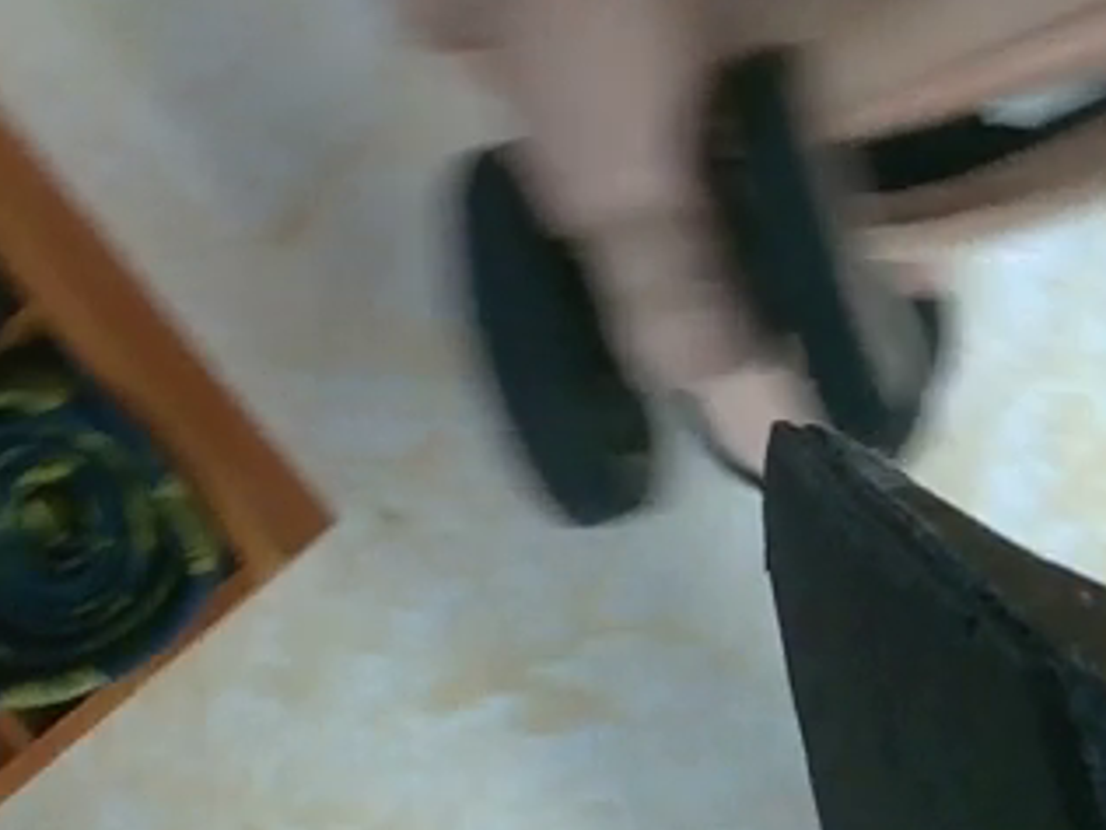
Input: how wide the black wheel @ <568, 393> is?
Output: 0.016 metres
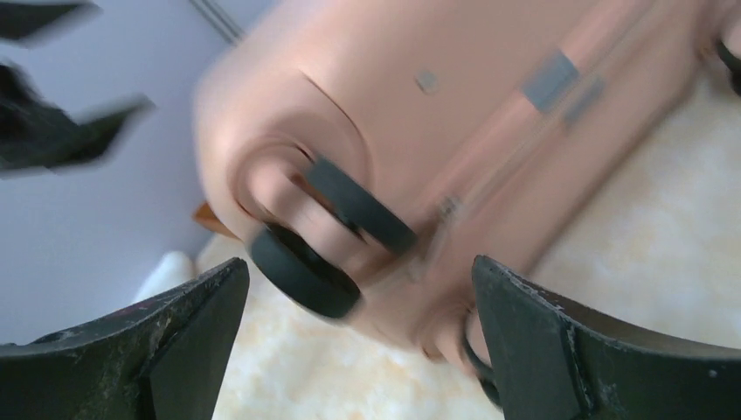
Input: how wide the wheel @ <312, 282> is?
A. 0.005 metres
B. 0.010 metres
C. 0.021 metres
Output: C.
